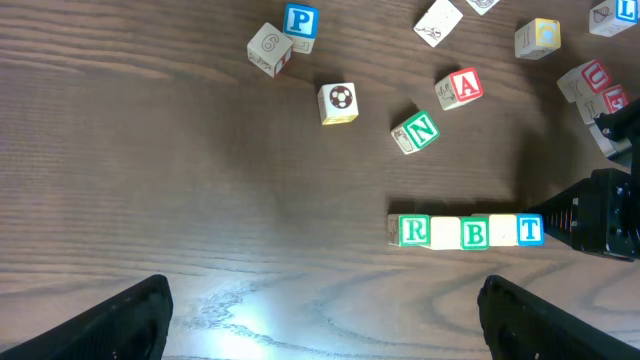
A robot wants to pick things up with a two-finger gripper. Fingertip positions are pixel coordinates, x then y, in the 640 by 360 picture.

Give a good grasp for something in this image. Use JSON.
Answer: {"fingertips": [[446, 62], [460, 123]]}

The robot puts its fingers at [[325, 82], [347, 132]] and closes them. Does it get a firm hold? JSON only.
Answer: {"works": true}

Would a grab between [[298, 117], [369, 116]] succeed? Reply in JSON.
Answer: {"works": true}

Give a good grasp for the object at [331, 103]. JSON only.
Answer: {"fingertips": [[307, 109], [360, 106]]}

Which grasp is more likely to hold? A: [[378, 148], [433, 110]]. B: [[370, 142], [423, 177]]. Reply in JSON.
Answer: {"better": "A", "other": "slips"}

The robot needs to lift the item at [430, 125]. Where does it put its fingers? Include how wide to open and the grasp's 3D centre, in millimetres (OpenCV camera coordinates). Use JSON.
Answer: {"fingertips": [[382, 151], [436, 118]], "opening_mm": 69, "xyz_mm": [89, -46, 328]}

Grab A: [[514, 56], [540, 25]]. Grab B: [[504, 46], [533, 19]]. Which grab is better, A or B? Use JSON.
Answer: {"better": "A", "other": "slips"}

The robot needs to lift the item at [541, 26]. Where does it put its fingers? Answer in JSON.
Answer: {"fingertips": [[511, 50], [549, 56]]}

